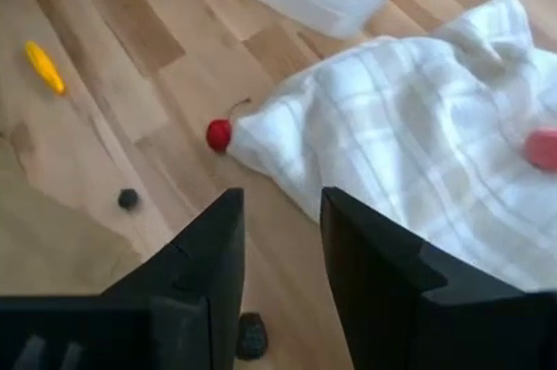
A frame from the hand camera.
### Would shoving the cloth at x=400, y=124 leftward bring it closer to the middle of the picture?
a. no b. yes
b

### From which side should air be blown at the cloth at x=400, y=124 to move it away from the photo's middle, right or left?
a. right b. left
b

